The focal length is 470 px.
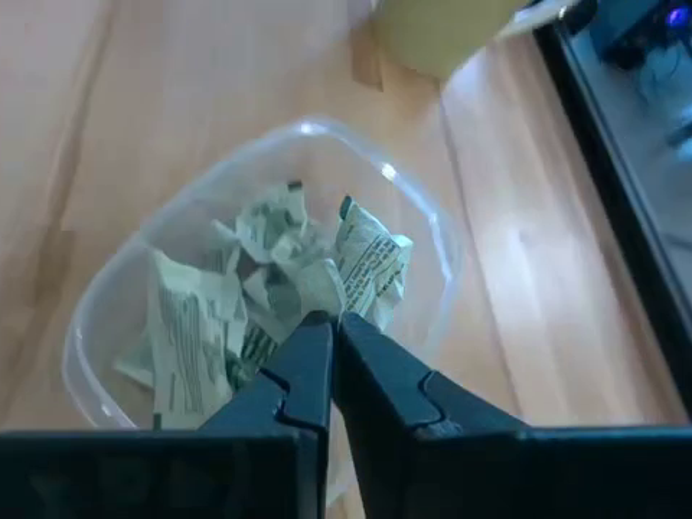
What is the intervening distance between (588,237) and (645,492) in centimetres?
32.9

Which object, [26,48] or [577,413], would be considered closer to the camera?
[26,48]

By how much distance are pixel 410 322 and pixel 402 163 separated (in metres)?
0.106

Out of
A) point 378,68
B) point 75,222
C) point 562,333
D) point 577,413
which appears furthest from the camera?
point 378,68

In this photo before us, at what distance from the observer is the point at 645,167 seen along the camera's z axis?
97.68 inches

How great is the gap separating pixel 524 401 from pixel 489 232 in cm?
9.8

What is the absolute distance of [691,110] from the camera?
2.923 meters

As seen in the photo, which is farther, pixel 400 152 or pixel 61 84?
pixel 400 152

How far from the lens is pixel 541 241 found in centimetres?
30.8

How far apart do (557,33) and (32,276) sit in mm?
469

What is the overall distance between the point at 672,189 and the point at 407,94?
2.706m

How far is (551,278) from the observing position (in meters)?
0.295

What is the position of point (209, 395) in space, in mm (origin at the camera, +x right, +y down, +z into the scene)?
(-42, 42, 140)

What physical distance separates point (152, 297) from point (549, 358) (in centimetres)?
21.1

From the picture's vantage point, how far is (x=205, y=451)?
34 mm

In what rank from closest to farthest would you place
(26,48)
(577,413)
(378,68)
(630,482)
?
1. (630,482)
2. (26,48)
3. (577,413)
4. (378,68)

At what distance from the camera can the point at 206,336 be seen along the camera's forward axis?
140 mm

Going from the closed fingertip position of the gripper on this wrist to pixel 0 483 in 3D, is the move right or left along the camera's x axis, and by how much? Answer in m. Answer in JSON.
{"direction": "left", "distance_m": 0.025}

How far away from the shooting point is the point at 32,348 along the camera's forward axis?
5.72 inches

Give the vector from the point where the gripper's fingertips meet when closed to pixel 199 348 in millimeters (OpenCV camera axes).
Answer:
(-44, 9, 30)

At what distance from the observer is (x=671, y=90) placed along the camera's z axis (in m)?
3.033

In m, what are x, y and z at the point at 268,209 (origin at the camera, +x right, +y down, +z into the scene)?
(-0.034, -0.021, 0.200)

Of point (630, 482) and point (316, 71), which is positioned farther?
point (316, 71)

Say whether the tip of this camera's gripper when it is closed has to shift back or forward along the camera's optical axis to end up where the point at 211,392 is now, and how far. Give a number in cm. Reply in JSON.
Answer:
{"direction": "forward", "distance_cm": 3.1}

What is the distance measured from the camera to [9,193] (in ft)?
0.536

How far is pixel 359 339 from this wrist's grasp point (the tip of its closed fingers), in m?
0.020

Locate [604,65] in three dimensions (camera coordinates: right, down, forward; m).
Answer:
(1.505, -1.136, 2.899)
